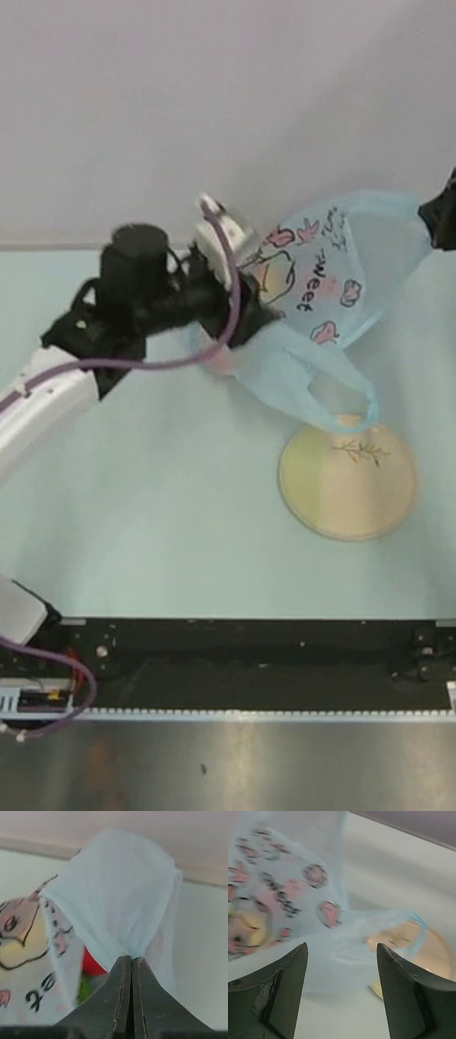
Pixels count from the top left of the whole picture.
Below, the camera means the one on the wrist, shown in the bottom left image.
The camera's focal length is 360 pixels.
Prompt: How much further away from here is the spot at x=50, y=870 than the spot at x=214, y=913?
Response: 8.7 cm

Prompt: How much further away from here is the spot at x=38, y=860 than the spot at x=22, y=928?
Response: 10.9 cm

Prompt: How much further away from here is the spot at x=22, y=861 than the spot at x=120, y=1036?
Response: 55.1 cm

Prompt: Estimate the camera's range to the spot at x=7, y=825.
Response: 59.4 cm

